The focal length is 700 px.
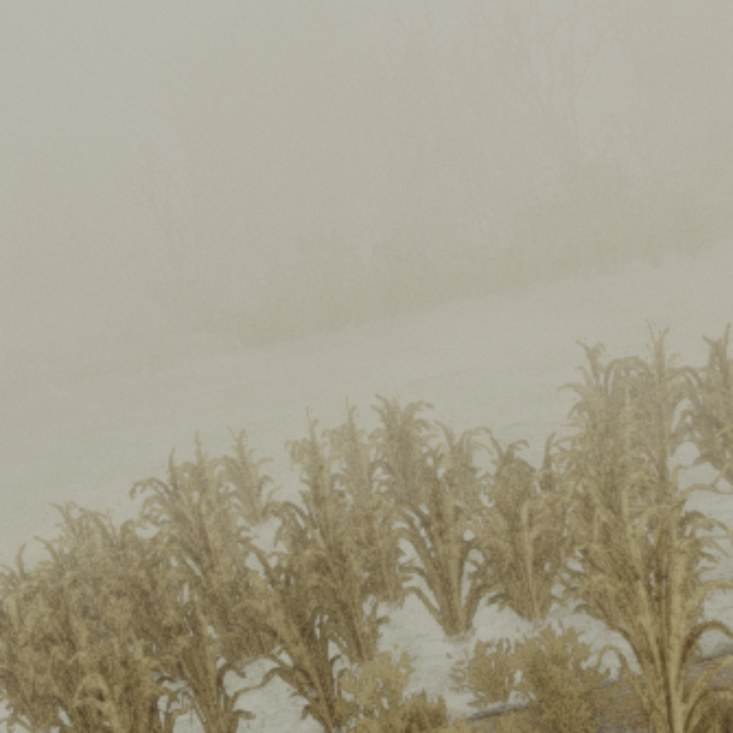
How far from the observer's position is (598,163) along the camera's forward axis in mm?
30997

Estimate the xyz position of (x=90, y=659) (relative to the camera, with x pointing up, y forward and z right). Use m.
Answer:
(-2.46, 5.35, -2.32)

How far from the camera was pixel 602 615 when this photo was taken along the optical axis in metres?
6.43

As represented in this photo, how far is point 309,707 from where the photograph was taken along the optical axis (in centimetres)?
556

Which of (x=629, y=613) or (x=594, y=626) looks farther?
(x=594, y=626)

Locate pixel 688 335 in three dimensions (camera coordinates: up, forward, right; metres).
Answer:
(0.49, 16.59, 6.93)

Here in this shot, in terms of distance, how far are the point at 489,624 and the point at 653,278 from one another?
19.0m

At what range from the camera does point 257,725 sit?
20.5ft

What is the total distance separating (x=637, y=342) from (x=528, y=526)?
11.6 meters

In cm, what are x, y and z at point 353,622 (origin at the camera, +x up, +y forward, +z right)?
(-248, 647, -14)

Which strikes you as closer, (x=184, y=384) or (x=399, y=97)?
(x=184, y=384)

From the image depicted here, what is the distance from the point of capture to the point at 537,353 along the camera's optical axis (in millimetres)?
18356

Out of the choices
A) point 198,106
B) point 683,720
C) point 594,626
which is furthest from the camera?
point 198,106

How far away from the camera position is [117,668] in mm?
5269

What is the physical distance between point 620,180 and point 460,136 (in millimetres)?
9764

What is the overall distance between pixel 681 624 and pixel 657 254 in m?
23.2

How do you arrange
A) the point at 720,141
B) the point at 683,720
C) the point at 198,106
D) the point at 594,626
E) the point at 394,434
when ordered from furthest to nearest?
the point at 198,106, the point at 720,141, the point at 394,434, the point at 594,626, the point at 683,720

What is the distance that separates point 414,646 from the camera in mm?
7017

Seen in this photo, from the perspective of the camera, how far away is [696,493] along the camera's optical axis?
29.6ft

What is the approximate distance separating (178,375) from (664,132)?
3085 cm

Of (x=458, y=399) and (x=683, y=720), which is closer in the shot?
(x=683, y=720)
